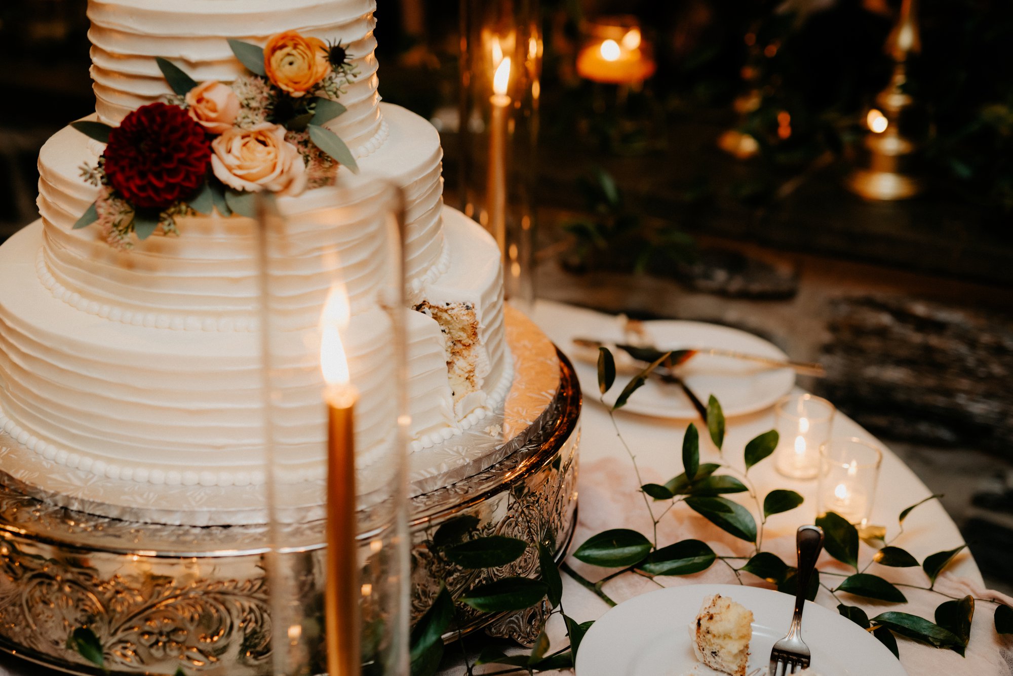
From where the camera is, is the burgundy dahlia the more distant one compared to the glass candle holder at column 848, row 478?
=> No.
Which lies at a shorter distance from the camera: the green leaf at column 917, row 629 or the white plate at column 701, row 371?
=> green leaf
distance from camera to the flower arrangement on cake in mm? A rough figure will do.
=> 843
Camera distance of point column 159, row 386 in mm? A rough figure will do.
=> 869
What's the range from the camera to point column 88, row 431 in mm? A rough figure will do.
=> 898
